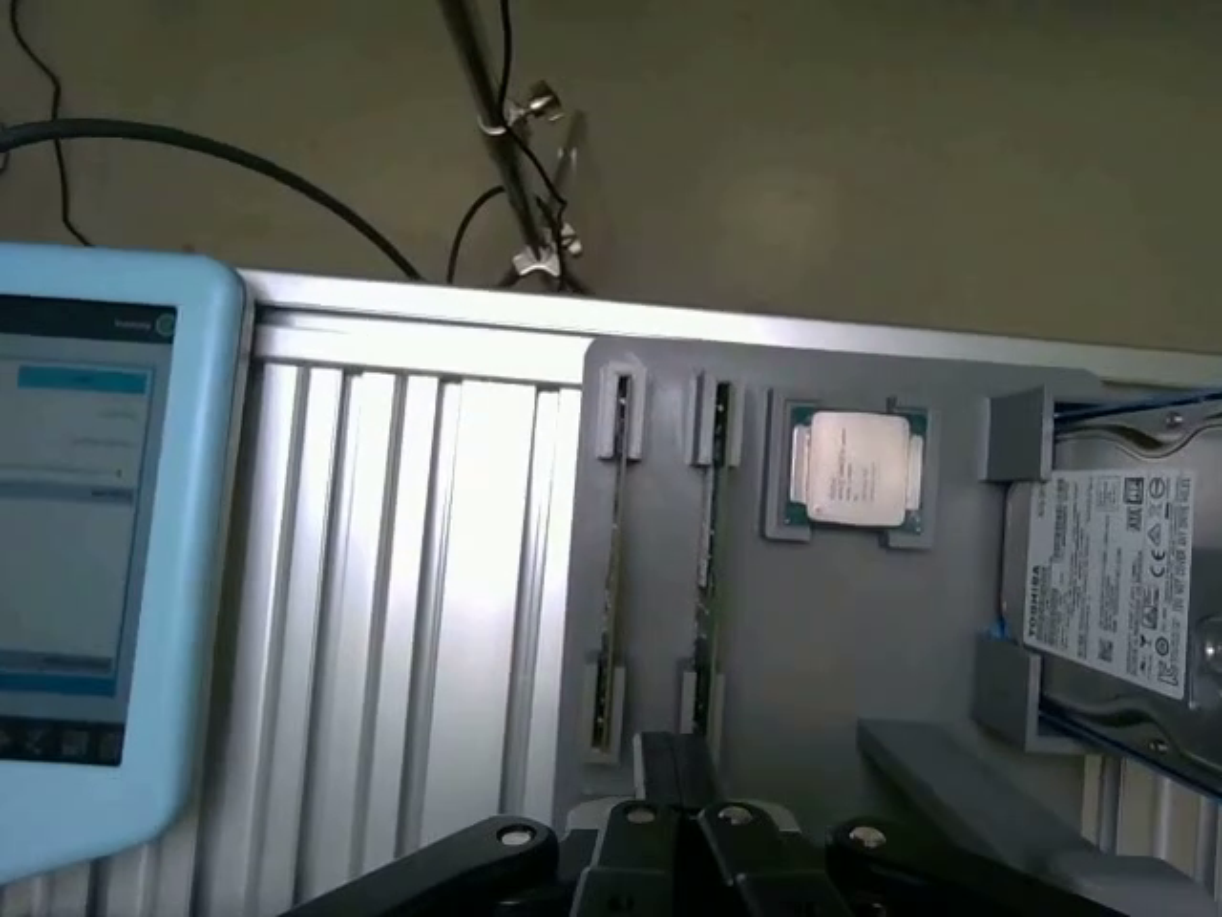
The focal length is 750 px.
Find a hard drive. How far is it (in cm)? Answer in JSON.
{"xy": [1114, 543], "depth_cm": 22.6}
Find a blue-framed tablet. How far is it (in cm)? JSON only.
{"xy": [125, 344], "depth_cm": 27.2}
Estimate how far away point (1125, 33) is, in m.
1.20
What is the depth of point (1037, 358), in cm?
30.0
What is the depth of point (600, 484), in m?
0.29
